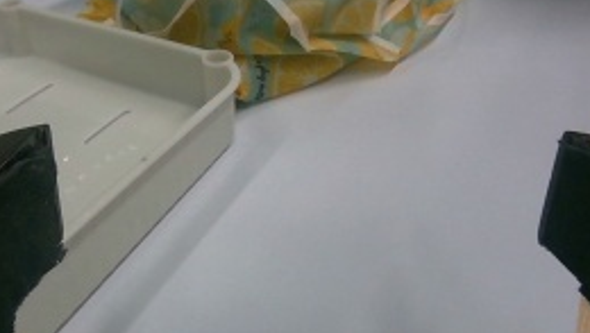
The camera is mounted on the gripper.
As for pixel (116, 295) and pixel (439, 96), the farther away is pixel (439, 96).
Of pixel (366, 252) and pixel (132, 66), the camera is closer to pixel (366, 252).
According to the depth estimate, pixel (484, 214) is 0.231 m from the camera.
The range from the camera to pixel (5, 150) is 0.075 m.
